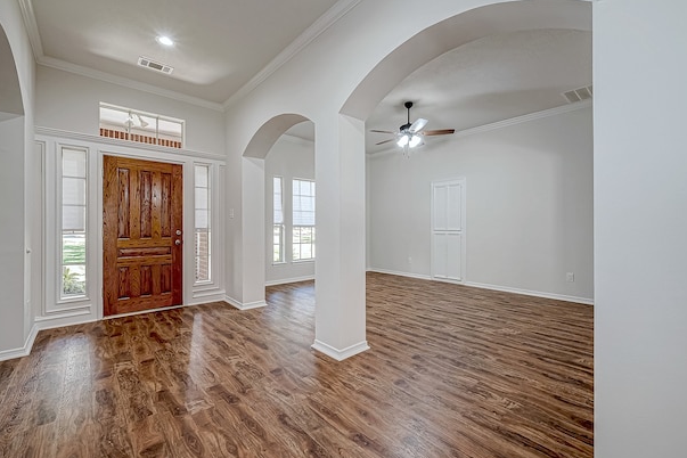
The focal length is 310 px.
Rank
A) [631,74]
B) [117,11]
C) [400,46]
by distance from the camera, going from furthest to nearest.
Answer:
1. [117,11]
2. [400,46]
3. [631,74]

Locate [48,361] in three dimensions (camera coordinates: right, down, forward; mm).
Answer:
(-2610, 1172, 2704)

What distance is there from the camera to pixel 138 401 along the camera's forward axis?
82.4 inches

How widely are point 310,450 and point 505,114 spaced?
18.1 feet

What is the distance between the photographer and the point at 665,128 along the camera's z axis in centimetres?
119

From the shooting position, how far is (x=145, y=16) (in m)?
2.80

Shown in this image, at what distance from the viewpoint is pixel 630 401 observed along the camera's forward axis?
128 cm

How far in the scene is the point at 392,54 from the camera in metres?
2.35

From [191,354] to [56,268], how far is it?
2239mm

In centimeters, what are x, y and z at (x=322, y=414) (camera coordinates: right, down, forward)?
(-13, 117, 197)

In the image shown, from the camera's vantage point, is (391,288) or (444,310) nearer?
(444,310)

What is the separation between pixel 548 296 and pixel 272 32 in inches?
216

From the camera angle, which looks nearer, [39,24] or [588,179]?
[39,24]

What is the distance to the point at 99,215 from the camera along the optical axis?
153 inches

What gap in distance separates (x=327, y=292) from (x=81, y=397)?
194cm

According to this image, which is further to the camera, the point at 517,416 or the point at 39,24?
the point at 39,24

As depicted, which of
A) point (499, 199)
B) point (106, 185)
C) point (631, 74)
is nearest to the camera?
point (631, 74)

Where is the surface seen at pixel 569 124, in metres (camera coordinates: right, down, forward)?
(3.50, -1.62, 4.83)

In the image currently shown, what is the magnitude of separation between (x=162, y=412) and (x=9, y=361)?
1.91 meters

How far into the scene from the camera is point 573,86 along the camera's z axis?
13.5 feet

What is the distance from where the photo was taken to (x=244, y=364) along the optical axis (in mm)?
2672

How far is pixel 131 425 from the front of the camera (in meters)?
1.85

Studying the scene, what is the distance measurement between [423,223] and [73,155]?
6.06 meters
